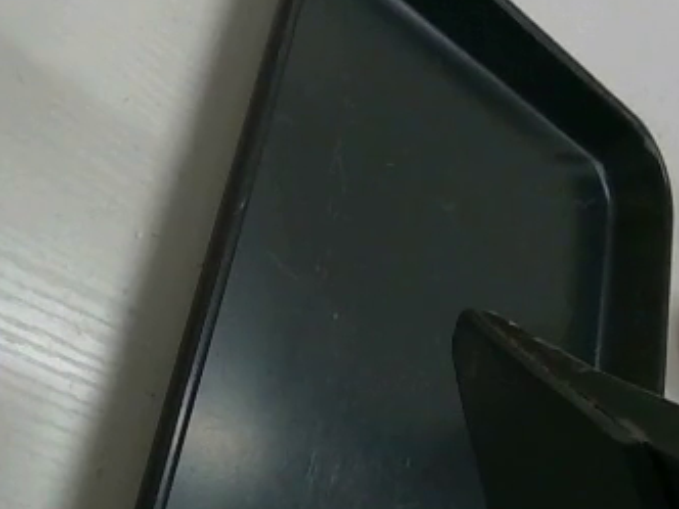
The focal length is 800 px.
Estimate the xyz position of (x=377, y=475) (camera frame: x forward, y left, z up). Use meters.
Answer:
(0.280, -0.012, -0.076)

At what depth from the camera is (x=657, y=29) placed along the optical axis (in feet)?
1.597

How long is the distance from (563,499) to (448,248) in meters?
0.228

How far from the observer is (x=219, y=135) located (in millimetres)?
255

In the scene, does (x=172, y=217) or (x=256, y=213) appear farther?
(x=256, y=213)

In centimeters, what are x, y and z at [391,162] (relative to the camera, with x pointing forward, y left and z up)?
(30.9, -1.9, 3.5)

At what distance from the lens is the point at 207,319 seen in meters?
0.215

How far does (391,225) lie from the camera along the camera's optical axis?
304 millimetres

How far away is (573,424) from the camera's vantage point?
9.6 cm

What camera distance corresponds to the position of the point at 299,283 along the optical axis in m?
0.268

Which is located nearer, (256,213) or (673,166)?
(256,213)

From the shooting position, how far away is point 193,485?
8.97 inches

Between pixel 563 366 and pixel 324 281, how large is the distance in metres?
0.167

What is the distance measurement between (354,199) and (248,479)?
0.107 m

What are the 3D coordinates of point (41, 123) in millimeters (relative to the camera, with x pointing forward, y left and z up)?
(214, 83, 36)

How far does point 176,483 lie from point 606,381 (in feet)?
0.492

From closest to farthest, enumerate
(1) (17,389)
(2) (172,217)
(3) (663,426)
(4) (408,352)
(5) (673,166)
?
(3) (663,426) → (1) (17,389) → (2) (172,217) → (4) (408,352) → (5) (673,166)

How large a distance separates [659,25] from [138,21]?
1.175ft

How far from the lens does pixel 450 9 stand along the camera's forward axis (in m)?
0.332

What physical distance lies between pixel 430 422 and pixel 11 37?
0.197 m

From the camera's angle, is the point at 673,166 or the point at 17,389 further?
the point at 673,166

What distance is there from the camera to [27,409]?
0.199 metres

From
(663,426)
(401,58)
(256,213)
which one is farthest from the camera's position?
(401,58)
